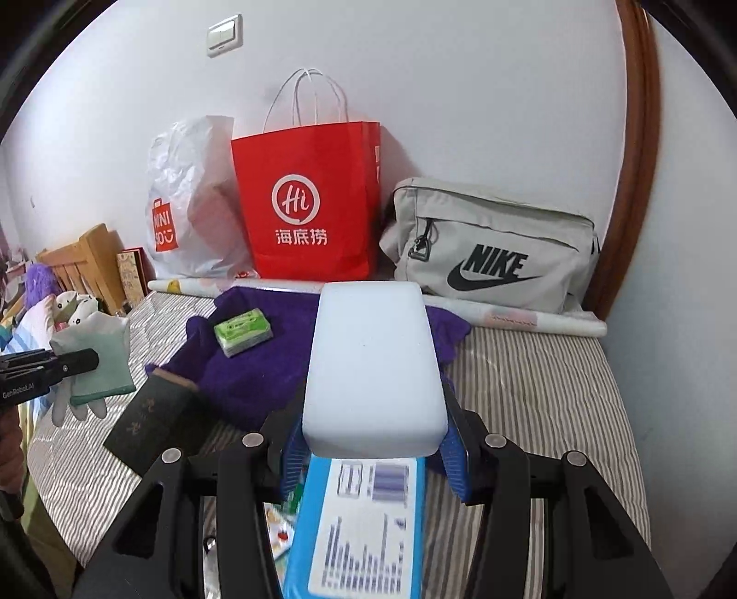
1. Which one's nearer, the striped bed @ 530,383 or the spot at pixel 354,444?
spot at pixel 354,444
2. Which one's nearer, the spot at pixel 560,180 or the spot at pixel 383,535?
spot at pixel 383,535
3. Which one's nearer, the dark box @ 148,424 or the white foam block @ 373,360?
white foam block
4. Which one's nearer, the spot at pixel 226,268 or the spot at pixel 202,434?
spot at pixel 202,434
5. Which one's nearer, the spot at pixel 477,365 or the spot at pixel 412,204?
spot at pixel 477,365
